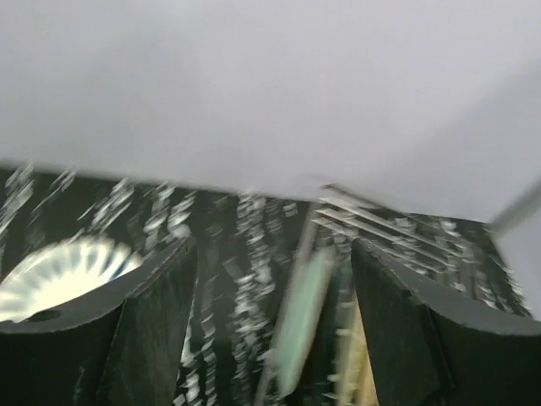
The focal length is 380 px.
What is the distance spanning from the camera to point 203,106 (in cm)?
58.8

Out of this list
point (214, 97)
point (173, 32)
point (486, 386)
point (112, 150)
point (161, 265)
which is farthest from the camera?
point (112, 150)

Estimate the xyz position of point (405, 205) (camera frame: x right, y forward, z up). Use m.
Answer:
(0.301, 0.828, -0.007)

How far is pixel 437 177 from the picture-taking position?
753mm

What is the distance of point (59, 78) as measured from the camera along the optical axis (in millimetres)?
540

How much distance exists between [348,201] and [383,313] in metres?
0.71

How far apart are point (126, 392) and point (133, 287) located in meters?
0.02

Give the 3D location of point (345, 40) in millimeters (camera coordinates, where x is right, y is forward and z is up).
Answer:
(103, 506, 221)

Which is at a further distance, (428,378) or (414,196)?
(414,196)

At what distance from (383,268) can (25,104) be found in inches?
25.14

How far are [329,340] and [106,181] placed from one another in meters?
0.48

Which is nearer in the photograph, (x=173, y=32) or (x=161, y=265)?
(x=161, y=265)

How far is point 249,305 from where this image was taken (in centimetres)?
60.5

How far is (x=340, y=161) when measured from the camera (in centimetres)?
70.2

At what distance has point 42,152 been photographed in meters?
0.66

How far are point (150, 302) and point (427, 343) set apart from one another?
66 millimetres

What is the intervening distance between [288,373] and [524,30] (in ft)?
1.80

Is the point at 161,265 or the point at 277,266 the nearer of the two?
the point at 161,265

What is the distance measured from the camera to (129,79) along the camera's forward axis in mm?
545

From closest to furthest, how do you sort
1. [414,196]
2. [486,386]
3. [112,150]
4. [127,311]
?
[486,386], [127,311], [112,150], [414,196]

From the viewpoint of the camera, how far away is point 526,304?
0.77 m

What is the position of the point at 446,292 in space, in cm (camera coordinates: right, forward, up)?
(4.4, 9.2, -2.2)

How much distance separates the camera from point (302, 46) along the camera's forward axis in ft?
1.68
